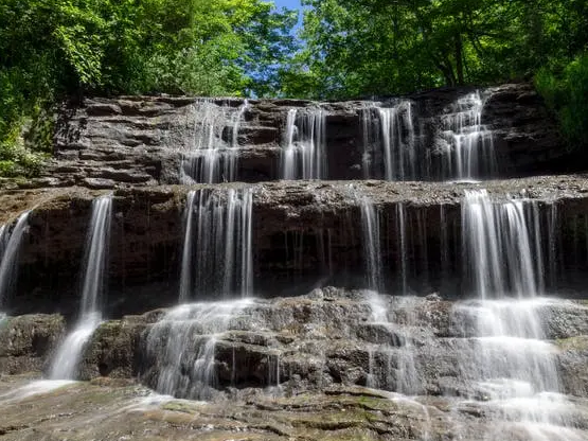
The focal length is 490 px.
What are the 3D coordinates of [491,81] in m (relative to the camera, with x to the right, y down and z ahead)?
(7.24, -5.12, 17.36)

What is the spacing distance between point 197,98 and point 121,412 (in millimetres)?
10762

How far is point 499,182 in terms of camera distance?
9.33 m

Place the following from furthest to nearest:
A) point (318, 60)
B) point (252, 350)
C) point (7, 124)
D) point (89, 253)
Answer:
point (318, 60) → point (7, 124) → point (89, 253) → point (252, 350)

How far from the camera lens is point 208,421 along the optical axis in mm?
5187

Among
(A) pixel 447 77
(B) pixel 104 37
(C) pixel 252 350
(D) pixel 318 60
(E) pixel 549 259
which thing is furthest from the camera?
(D) pixel 318 60

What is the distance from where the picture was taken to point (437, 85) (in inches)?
798

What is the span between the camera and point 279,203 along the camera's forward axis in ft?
29.5

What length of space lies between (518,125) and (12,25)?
1410cm

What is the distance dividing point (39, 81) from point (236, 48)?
890 centimetres

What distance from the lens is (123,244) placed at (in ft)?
31.1

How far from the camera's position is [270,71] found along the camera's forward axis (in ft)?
80.3

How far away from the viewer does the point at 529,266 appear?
7.91m

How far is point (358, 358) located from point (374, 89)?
1642cm

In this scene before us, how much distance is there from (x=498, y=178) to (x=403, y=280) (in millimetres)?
5055

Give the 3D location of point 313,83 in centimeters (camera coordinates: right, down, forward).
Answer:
(96, -664, 2312)

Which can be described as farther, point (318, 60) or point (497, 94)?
point (318, 60)

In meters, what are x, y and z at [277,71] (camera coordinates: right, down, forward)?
(-0.82, -7.60, 24.41)

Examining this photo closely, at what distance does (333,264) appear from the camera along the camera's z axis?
353 inches

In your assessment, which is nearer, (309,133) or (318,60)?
(309,133)

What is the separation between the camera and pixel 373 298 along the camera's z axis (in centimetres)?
811

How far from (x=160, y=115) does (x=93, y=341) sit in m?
8.22

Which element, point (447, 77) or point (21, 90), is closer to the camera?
point (21, 90)
